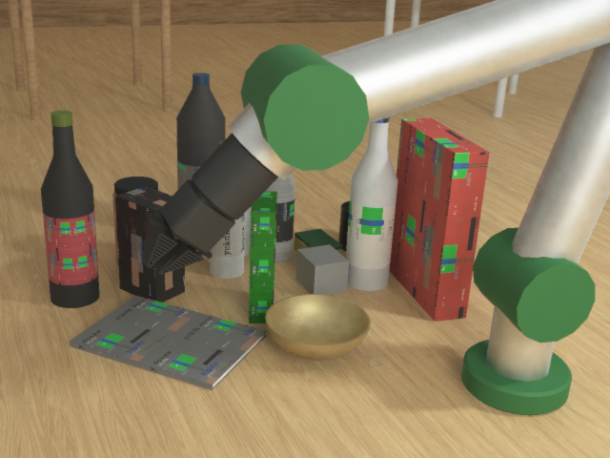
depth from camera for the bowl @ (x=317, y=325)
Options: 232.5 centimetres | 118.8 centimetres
118.8 centimetres
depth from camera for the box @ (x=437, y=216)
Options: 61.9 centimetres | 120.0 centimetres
120.0 centimetres
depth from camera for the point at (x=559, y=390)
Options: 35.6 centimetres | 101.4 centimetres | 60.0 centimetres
101.4 centimetres
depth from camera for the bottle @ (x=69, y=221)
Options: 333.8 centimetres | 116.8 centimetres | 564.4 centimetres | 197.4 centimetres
116.8 centimetres
